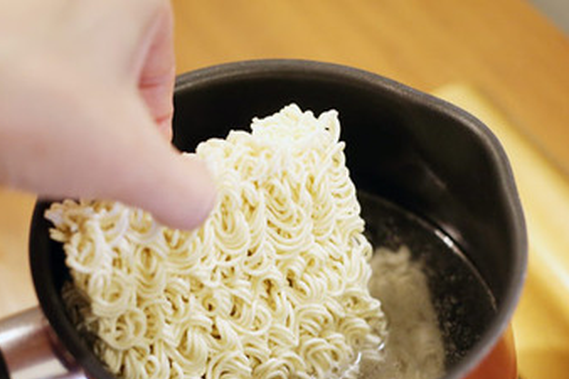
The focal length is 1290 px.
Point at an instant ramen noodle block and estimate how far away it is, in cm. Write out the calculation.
Location: (233, 280)
Opposite edges: (95, 351), (357, 213)
Size in the image = √((357 - 95)² + (351 - 213)²) = 296 px
Physical size ≈ 10.0 cm
Distance = focal length · physical size / size in the image = 1290 · 10.0 / 296 = 43.6 cm
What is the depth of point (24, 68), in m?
0.33
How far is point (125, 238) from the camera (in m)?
0.41
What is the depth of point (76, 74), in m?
0.34
